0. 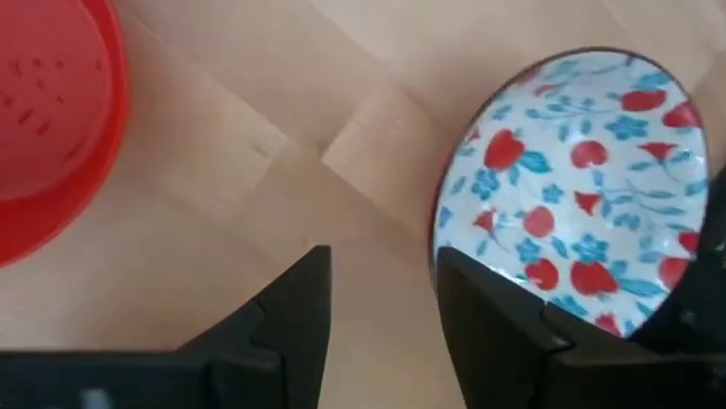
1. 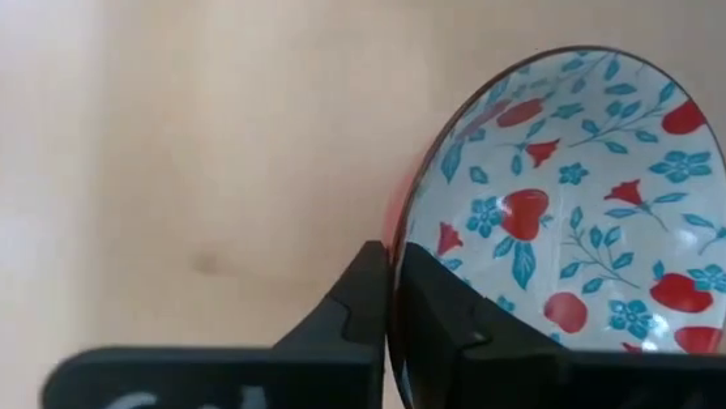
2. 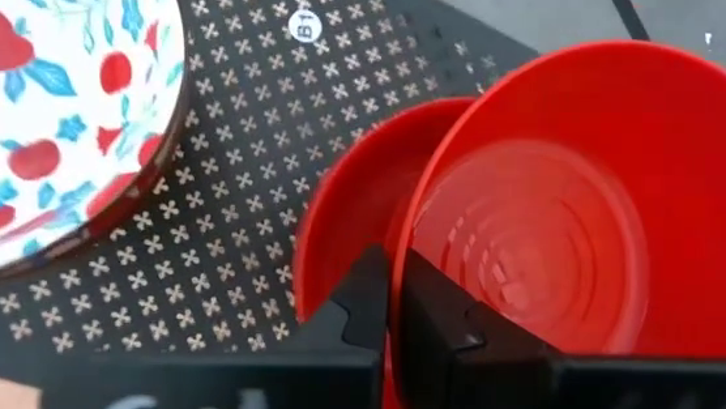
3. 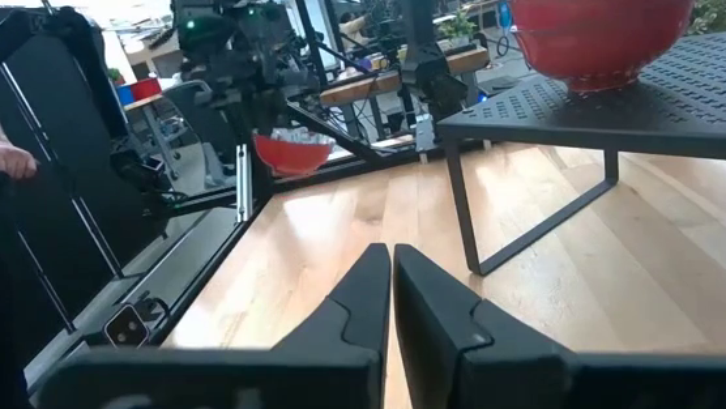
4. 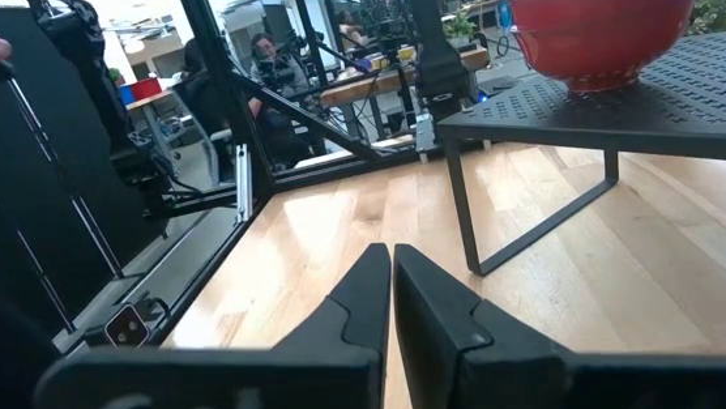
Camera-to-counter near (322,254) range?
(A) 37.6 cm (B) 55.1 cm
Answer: (B) 55.1 cm
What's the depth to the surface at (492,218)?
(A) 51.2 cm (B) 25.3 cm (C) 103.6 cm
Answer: (A) 51.2 cm
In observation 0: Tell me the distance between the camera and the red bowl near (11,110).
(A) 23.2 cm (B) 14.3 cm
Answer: (B) 14.3 cm
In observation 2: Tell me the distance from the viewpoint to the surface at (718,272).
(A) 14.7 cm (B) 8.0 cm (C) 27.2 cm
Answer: (A) 14.7 cm
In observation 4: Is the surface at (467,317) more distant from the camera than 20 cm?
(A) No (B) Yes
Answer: (A) No
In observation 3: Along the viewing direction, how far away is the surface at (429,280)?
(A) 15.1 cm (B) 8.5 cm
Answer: (B) 8.5 cm
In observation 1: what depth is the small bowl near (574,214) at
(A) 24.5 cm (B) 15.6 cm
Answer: (B) 15.6 cm
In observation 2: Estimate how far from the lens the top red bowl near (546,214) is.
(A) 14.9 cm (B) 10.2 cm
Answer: (A) 14.9 cm
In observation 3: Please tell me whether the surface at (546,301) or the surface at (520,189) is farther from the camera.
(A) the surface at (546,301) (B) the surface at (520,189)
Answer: (B) the surface at (520,189)
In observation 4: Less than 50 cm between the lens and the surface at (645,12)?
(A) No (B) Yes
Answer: (B) Yes
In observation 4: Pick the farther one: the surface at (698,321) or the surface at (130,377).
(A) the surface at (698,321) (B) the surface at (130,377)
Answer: (A) the surface at (698,321)
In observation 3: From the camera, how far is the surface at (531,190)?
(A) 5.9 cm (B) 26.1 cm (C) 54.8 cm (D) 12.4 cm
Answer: (C) 54.8 cm
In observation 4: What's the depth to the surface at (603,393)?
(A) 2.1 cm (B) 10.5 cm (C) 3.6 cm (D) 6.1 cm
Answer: (C) 3.6 cm
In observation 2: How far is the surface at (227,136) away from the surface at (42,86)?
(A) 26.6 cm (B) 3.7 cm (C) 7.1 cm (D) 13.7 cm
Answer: (C) 7.1 cm
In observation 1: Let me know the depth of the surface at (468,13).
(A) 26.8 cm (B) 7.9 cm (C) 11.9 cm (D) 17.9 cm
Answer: (D) 17.9 cm
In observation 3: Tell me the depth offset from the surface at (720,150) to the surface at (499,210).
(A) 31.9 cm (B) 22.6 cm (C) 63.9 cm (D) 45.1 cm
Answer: (A) 31.9 cm
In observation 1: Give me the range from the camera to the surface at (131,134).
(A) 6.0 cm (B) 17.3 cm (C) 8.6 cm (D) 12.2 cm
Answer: (B) 17.3 cm
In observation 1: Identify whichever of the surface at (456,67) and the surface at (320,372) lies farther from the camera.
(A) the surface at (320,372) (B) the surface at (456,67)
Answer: (B) the surface at (456,67)
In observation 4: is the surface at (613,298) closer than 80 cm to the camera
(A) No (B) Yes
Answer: (B) Yes
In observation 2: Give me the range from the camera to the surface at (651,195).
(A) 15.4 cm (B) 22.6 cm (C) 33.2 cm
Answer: (A) 15.4 cm
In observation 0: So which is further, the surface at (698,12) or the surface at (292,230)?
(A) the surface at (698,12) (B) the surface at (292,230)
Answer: (A) the surface at (698,12)
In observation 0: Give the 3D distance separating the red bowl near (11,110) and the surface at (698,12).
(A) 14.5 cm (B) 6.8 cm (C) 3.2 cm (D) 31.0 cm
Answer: (D) 31.0 cm
